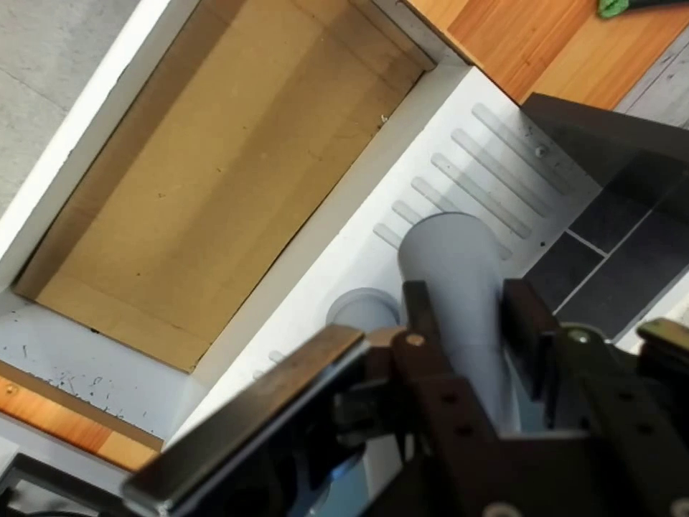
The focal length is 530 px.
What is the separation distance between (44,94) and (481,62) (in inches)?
28.94

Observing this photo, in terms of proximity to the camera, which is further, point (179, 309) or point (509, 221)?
point (179, 309)

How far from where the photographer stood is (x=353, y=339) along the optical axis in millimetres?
123

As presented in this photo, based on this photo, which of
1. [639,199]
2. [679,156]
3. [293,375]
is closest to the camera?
[293,375]

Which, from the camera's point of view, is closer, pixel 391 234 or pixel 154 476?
pixel 154 476

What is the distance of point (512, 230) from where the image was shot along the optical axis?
0.325 metres

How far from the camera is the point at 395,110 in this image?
0.392m

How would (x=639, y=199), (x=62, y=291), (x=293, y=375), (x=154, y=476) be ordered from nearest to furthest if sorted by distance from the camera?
(x=154, y=476)
(x=293, y=375)
(x=639, y=199)
(x=62, y=291)

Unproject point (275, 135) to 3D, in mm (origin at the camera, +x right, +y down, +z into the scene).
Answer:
(-49, -89, 385)

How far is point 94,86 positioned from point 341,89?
160 mm

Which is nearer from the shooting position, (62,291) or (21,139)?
(62,291)

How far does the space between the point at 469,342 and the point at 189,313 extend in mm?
323

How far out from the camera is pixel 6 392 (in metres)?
0.342

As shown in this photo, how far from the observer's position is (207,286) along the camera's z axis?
1.393 feet

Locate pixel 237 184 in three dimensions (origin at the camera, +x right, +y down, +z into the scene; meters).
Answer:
(-0.078, -0.054, 0.396)

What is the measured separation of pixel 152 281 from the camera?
416 millimetres

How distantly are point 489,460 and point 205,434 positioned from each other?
50mm

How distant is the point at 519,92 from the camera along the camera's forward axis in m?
0.295

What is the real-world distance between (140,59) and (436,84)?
0.177 meters

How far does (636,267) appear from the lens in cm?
26.1

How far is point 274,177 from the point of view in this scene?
1.306 feet

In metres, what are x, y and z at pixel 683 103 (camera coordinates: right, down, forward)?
(0.171, -0.078, 0.255)

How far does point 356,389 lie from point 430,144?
21.4cm
